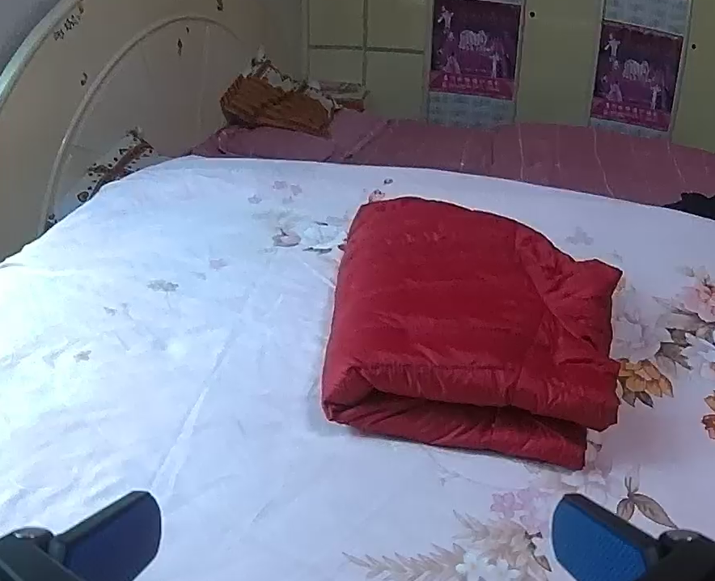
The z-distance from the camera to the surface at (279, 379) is 49 centimeters.
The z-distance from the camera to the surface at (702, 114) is 236 centimeters.
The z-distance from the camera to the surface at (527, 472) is 41 centimeters.
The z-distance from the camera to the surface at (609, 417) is 39 centimeters.
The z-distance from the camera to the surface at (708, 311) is 62 centimeters.
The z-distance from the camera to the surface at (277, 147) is 180 centimeters.
